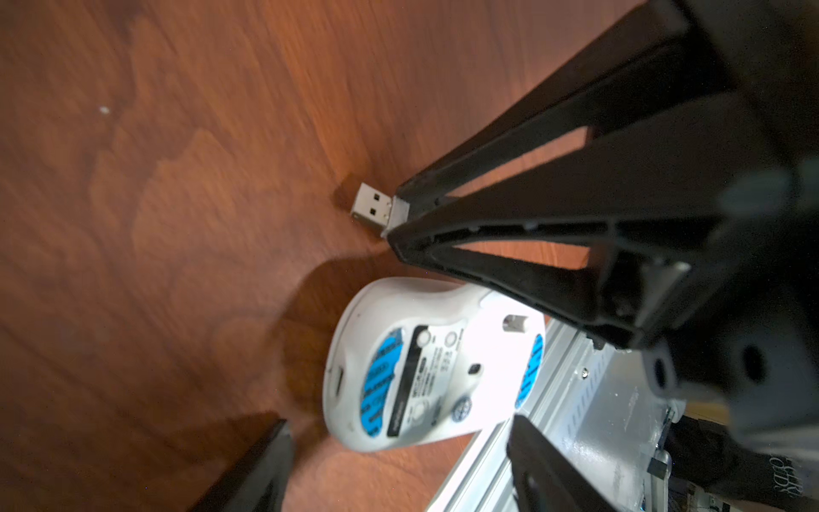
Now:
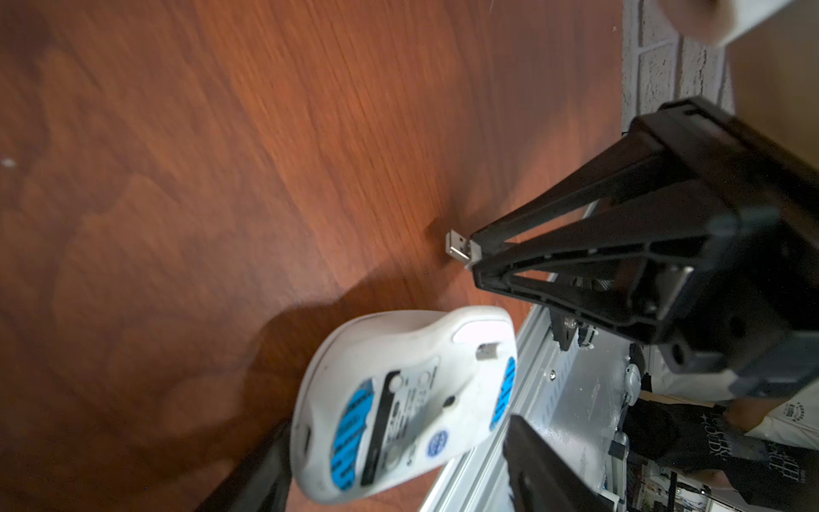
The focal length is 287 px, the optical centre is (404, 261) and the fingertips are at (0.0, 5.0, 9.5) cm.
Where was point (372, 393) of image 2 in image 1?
[401, 343]
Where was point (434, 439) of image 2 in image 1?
[459, 404]
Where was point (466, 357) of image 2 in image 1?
[492, 325]
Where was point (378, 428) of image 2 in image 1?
[405, 380]
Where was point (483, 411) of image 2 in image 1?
[509, 386]
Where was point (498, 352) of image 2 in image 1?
[525, 326]
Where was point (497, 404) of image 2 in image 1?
[523, 381]
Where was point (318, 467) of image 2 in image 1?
[348, 407]
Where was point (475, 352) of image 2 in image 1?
[502, 323]
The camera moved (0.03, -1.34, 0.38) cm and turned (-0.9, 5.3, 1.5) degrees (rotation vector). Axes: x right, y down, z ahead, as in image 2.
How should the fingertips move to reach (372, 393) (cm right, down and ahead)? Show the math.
In image 1: (401, 343)
Lens distortion: small
Corrected for the turn = (401, 343) rotated by (0.9, -5.3, -1.5) degrees = (377, 339)
Shift in y = 339 - 393 = -54 px
Pixels from centre = 339 - 261 = 78 px
Depth = (focal length * move down - pixels from centre * move ahead) / shift = (287 * (-1.34) - 78 * 0.38) / (-54) = (-384.58 - 29.64) / (-54) = -414.22 / (-54) = 7.7 cm
Right of the camera: about -0.8 cm
Down from the camera: about 3.3 cm
From the fingertips = (right, down, depth) - fingertips = (-0.8, 3.3, 7.7) - (0.0, 5.0, 9.5) = (-0.8, -1.7, -1.8) cm
Between the fingers? no
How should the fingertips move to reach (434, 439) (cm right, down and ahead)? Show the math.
In image 1: (459, 404)
Lens distortion: small
Corrected for the turn = (459, 404) rotated by (0.9, -5.3, -1.5) degrees = (435, 395)
Shift in y = 395 - 439 = -44 px
Pixels from centre = 395 - 261 = 134 px
Depth = (focal length * move down - pixels from centre * move ahead) / shift = (287 * (-1.34) - 134 * 0.38) / (-44) = (-384.58 - 50.92) / (-44) = -435.5 / (-44) = 9.9 cm
Right of the camera: about 1.1 cm
Down from the camera: about 5.7 cm
From the fingertips = (right, down, depth) - fingertips = (1.1, 5.7, 9.9) - (0.0, 5.0, 9.5) = (1.1, 0.7, 0.4) cm
Between the fingers? yes
